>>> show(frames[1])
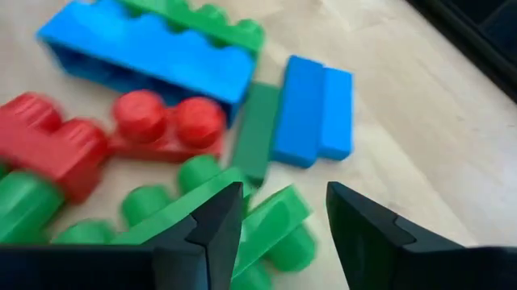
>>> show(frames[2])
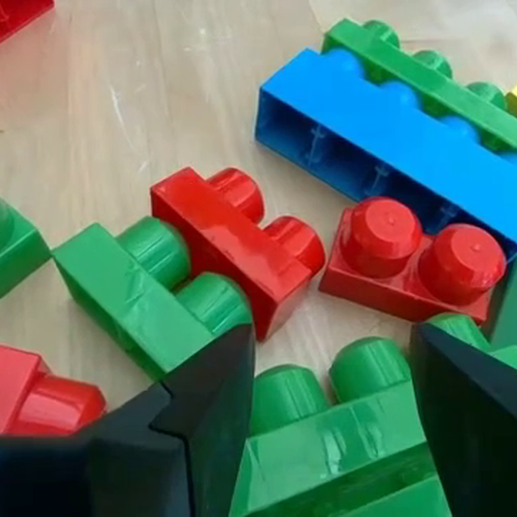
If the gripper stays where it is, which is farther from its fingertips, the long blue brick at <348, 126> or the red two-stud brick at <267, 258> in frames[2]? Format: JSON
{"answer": "long blue brick"}
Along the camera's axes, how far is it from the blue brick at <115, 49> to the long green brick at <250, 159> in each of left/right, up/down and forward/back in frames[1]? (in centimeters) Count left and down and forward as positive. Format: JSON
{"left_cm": -8.3, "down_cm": 6.8, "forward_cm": 0.2}
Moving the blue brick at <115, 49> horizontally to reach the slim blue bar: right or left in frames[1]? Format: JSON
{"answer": "right"}
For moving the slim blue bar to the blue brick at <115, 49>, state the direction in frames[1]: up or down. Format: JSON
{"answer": "up"}
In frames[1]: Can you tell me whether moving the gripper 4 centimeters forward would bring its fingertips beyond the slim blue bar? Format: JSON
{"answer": false}
